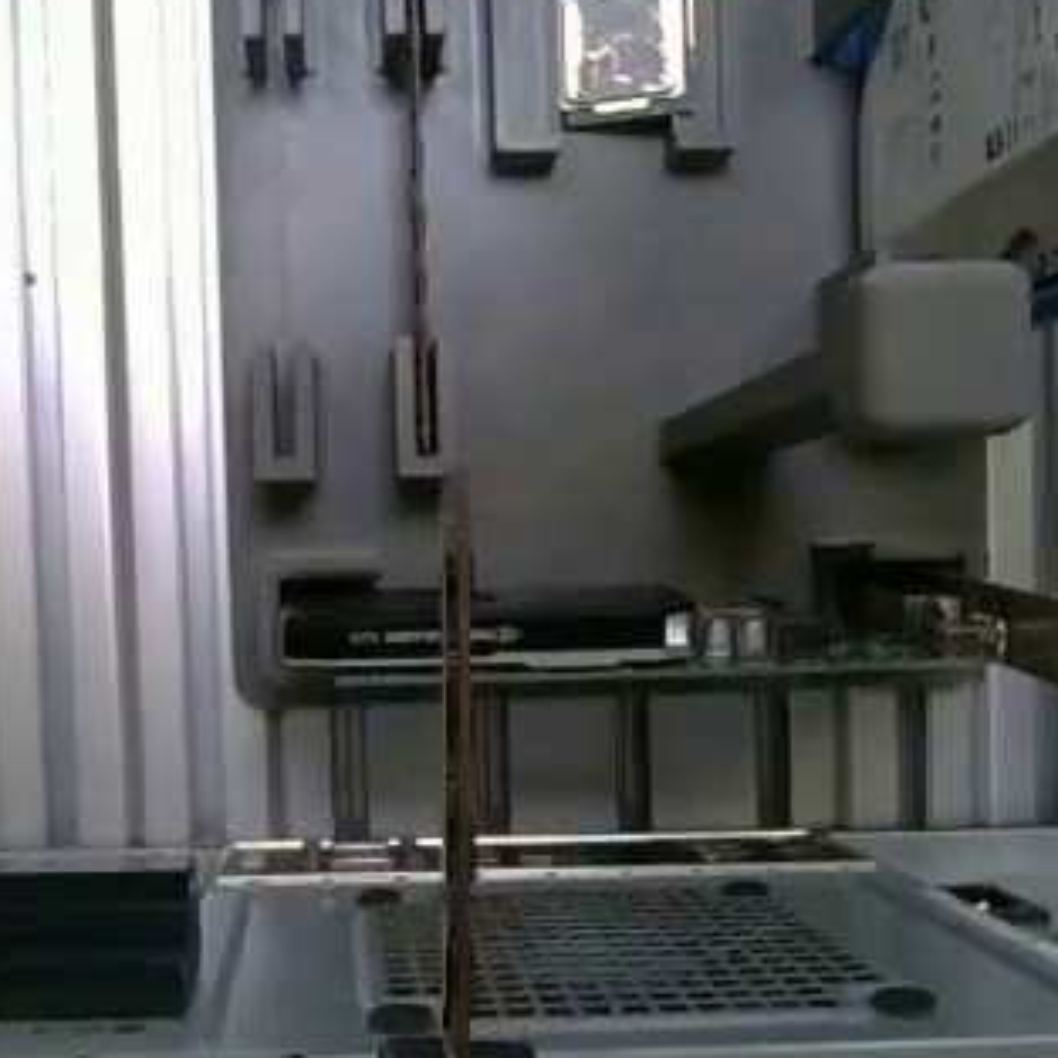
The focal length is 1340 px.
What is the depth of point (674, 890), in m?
0.302
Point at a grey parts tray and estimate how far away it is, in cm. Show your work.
Pixel: (620, 265)
Endpoints: (223, 299), (841, 264)
Apparent size = sqrt((841 - 223)^2 + (299 - 264)^2) = 619 px
Physical size: about 16.6 cm
Depth = focal length * physical size / apparent size = 1340 * 16.6 / 619 = 35.9 cm
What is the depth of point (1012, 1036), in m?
0.202
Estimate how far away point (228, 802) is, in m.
0.364
